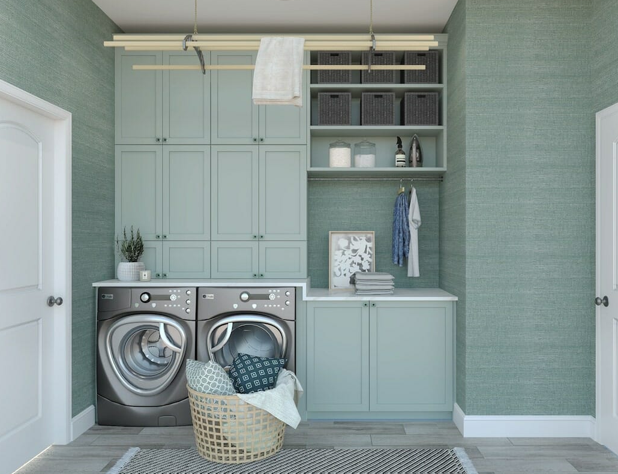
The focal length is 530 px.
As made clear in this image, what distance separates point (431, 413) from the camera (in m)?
3.70

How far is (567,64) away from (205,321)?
2.93m

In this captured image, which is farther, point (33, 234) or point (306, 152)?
point (306, 152)

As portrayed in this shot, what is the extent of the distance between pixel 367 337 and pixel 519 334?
101 cm

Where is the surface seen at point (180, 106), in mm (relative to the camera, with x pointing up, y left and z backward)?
(968, 948, -3966)

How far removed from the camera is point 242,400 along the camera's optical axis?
298 centimetres

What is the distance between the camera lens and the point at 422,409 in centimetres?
369

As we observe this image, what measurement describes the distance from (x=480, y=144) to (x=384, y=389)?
1.79m

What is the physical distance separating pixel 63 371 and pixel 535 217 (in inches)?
123

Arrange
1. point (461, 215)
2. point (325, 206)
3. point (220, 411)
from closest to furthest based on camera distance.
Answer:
1. point (220, 411)
2. point (461, 215)
3. point (325, 206)

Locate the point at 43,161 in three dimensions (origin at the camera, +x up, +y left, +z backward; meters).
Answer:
(0.45, 1.57, -3.19)

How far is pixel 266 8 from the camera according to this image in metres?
3.68

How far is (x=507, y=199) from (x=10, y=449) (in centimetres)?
322

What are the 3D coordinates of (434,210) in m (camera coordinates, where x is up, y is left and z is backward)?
(0.21, -1.02, -4.29)

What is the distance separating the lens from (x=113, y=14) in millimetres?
3869

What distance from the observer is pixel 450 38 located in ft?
12.5

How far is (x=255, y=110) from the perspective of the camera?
12.9ft

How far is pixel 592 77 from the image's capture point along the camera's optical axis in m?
3.34

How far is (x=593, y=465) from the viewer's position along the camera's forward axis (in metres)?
2.95

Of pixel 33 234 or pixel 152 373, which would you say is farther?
pixel 152 373

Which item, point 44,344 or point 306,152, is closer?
point 44,344

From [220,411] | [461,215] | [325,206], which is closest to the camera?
[220,411]

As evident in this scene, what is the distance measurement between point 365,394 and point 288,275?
102cm
